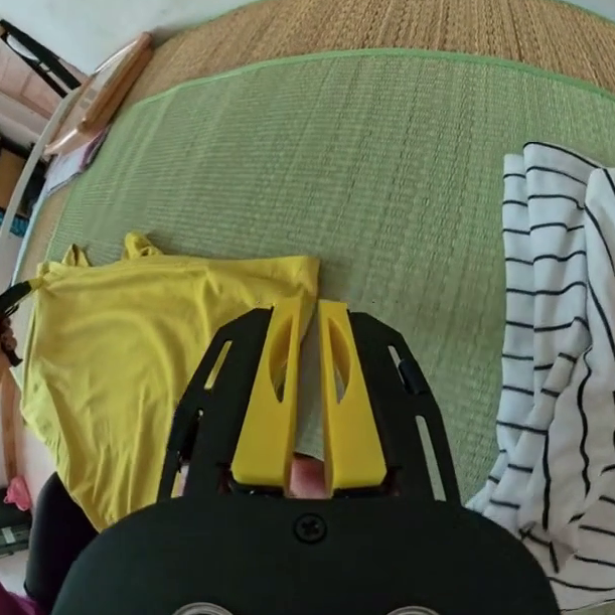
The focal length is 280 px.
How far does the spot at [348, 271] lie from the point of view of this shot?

It's 22.8 centimetres away.

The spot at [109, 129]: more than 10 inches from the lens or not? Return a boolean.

true

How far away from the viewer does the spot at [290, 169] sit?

Close to 26.7 centimetres.

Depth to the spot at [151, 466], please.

Around 25.4 centimetres.

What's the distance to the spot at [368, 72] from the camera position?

Its depth is about 25.1 centimetres.

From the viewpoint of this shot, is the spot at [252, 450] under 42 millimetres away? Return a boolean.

false

